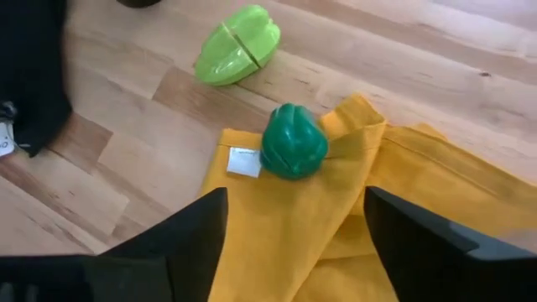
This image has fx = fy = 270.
* **end effector approach offset of the dark green pepper located at column 295, row 142:** 76 mm
